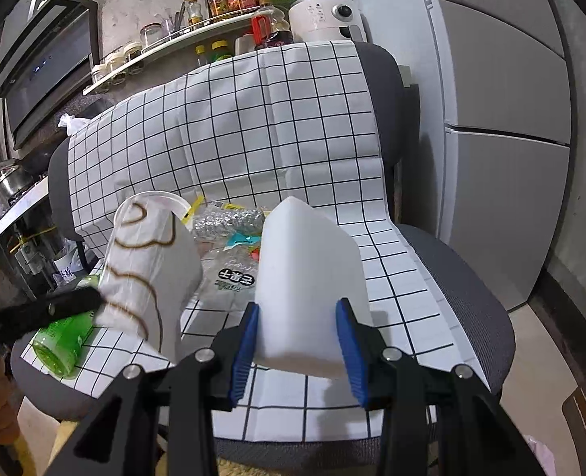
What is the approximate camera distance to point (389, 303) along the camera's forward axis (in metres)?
0.24

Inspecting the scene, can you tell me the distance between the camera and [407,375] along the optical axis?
2.37 inches

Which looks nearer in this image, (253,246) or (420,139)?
(253,246)

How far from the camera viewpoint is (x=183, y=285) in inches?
7.51

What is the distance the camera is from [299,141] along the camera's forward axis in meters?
0.39

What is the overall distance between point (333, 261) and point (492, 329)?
187 millimetres

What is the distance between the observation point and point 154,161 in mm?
391

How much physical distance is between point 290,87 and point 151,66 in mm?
748

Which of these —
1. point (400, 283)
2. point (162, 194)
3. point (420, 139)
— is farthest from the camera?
point (420, 139)

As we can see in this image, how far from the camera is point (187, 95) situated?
1.203 feet

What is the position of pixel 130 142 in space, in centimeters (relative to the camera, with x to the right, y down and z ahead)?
(-31.5, -18.8, 38.0)

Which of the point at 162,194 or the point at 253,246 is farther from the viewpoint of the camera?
the point at 162,194

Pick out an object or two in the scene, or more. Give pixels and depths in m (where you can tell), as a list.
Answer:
- checked cloth [280,110]: 0.379 m
- white appliance [320,13]
- grey fridge [505,138]
- clear wrapper [232,275]
- white foam block [308,283]: 0.112 m

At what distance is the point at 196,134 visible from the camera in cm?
38.5

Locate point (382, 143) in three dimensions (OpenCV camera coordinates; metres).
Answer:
(0.150, -0.160, 0.379)

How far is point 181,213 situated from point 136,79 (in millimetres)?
786

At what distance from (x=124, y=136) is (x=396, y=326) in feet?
1.79

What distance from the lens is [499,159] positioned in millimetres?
350
